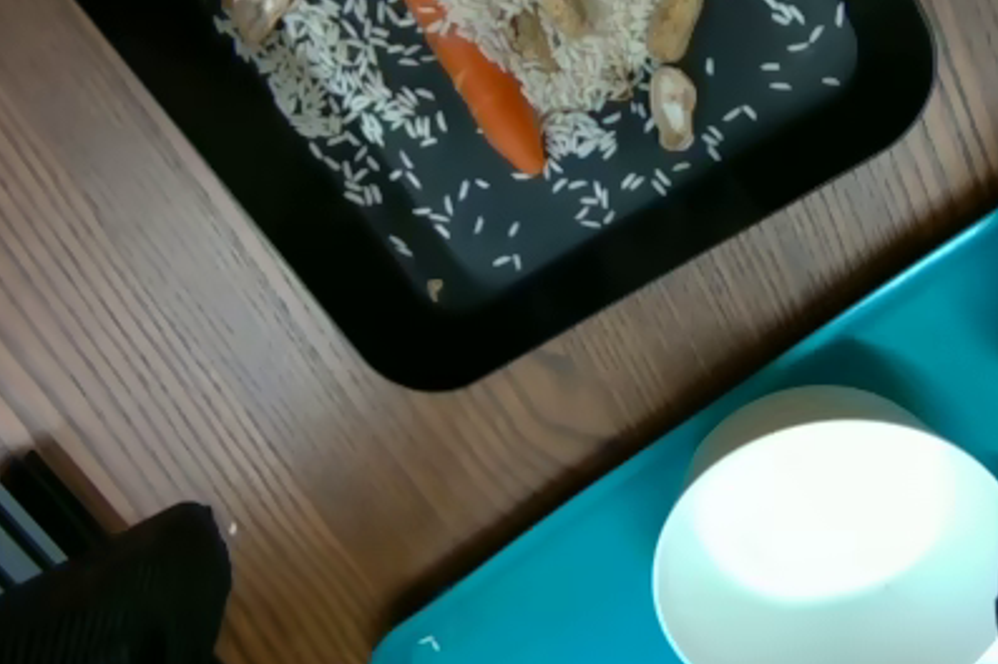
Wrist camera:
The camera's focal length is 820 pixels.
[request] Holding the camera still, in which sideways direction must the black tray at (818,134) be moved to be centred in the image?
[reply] Left.
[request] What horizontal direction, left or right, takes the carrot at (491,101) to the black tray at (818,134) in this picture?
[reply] Right.
